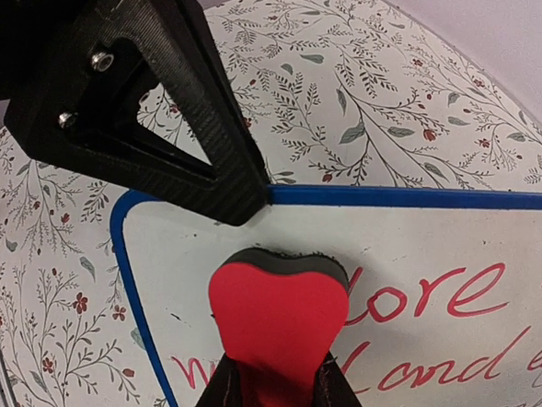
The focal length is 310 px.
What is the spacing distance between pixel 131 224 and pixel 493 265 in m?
0.136

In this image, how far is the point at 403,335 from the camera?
0.111 metres

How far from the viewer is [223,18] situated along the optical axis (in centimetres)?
42.7

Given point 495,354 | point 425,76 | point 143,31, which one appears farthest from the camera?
point 425,76

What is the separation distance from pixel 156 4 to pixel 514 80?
48.0 centimetres

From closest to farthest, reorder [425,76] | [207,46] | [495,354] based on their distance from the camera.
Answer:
[207,46] → [495,354] → [425,76]

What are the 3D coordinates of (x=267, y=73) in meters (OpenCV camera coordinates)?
(-0.005, -0.159, 0.361)

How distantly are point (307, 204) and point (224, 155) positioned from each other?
0.030 meters

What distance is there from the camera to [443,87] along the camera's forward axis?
13.41 inches

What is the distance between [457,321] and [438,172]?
0.722 ft

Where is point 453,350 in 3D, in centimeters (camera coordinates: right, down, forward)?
(8.0, 6.5, 11.2)

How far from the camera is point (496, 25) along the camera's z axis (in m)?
0.309

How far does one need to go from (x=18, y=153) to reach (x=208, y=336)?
417mm

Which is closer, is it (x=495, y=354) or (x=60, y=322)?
(x=495, y=354)

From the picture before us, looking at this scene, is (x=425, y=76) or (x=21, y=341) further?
(x=425, y=76)

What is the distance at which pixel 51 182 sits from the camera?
0.314 m

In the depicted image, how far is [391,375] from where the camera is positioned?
0.120m

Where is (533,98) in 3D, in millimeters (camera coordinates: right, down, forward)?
(368, -147, 316)

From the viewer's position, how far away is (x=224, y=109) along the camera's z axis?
0.275ft

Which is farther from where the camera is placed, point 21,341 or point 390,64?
point 390,64

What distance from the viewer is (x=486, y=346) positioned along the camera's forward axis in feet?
0.362

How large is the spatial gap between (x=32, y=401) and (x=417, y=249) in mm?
356

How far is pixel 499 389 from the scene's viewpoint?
12.1cm
